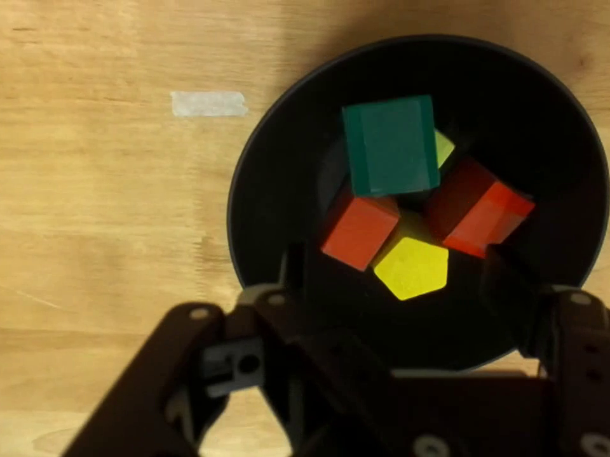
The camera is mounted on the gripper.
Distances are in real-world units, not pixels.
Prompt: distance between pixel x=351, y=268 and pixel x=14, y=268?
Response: about 21.7 centimeters

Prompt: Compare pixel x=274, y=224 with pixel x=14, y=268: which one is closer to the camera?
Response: pixel x=274, y=224

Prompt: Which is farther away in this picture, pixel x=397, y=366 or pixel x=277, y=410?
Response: pixel x=397, y=366

